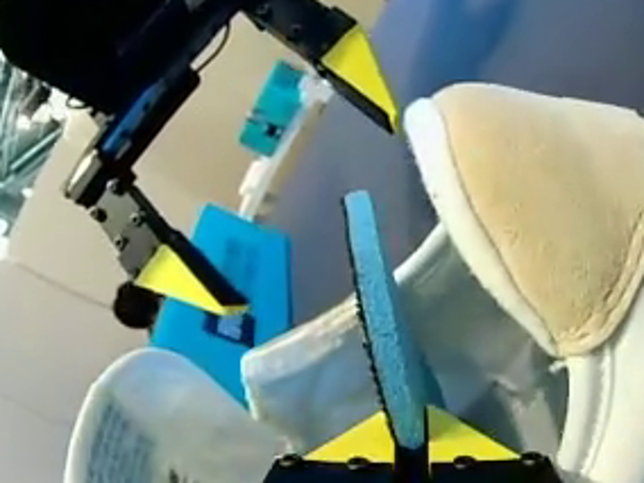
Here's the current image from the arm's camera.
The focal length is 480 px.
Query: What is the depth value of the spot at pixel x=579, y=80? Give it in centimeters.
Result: 22.5 cm.
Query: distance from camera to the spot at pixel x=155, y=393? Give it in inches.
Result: 4.9 in.
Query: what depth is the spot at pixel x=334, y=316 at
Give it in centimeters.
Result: 14.1 cm.
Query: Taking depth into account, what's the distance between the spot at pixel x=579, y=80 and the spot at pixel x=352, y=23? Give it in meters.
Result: 0.146 m.
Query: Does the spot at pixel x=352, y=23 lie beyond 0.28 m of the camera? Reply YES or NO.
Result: NO.
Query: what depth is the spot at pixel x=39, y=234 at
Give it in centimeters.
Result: 233.5 cm.
